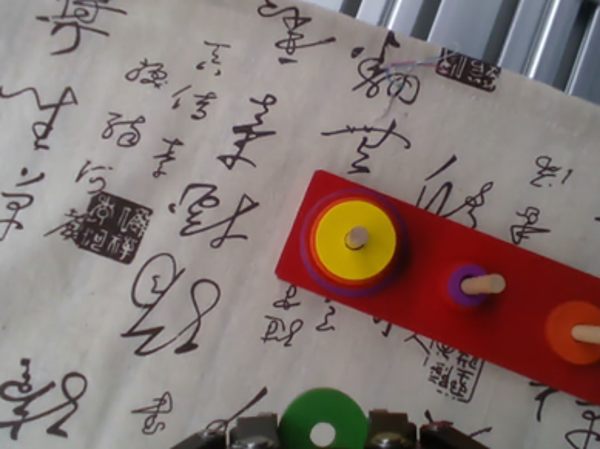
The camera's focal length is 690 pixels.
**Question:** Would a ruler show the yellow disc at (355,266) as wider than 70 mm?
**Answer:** no

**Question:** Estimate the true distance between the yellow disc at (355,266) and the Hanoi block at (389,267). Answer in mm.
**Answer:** around 16 mm

